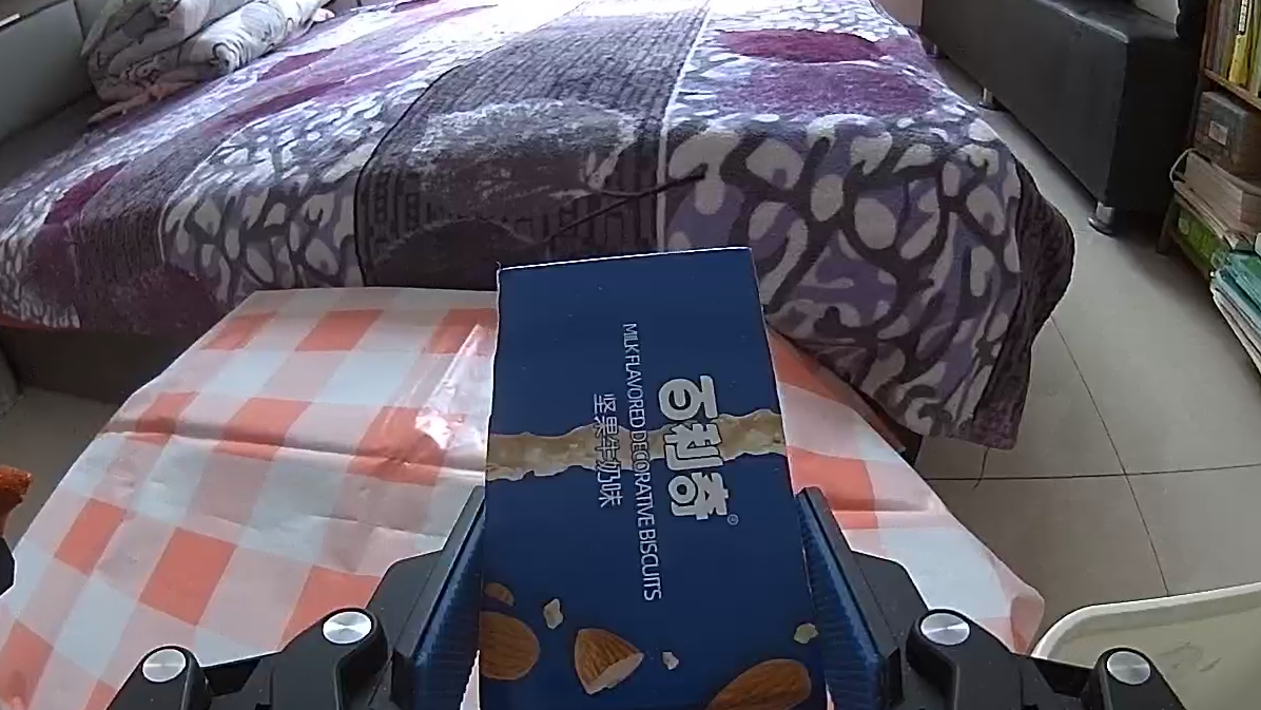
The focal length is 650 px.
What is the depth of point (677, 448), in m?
0.112
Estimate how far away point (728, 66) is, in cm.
60.4
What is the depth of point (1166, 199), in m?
0.888
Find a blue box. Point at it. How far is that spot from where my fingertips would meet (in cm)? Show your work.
Where the fingertips would meet: pixel (657, 523), depth ~ 12.9 cm
Blue box: pixel (647, 610), depth ~ 9.7 cm
Ahead = object depth - fingertip depth = 9.7 - 12.9 = -3.2 cm
Right of the fingertips ~ -0.2 cm
Down from the fingertips ~ 0.5 cm
Total distance = sqrt(ahead**2 + right**2 + down**2) = sqrt((-3.2)**2 + (-0.2)**2 + 0.5**2) = 3.2 cm
